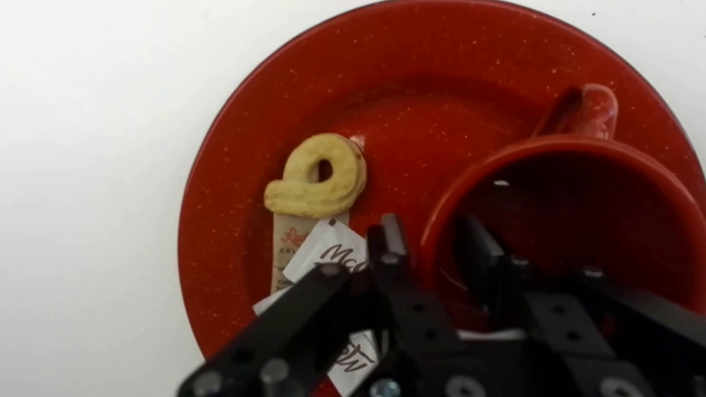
Determine the distance from the plate at (249, 143) to the mug at (595, 220). Measure in centimeters. 16.5 cm
How much distance lies between the point at (260, 291) and the point at (252, 167), point to point (centimeters)? 6.9 cm
Tell me how far into the scene the plate at (249, 143) sits, measured from the camera. Measure in centimeters. 20.8 cm
Estimate, in the real 3D scene, the distance from the point at (389, 157) to the point at (185, 207). Measure in centimeters. 11.0 cm
Not the pixel distance, the real one: how far is the point at (597, 110) from the point at (579, 186) (centimeters)? 3.7 cm
